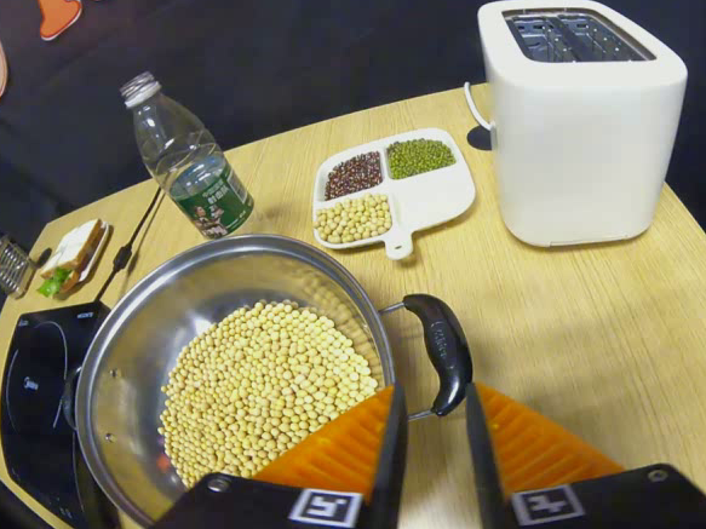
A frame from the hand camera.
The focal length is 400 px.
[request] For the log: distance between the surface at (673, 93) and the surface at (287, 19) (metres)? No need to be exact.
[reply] It's about 0.52 m.
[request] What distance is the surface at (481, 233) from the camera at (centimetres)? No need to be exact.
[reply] Around 31 cm.
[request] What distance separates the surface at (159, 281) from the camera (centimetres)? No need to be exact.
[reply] I'd estimate 30 cm.
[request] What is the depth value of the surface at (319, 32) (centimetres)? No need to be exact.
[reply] It's 48 cm away.
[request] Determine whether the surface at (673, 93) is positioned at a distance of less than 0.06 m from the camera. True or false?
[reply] False.
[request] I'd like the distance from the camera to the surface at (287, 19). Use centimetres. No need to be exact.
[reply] 46 cm or so.
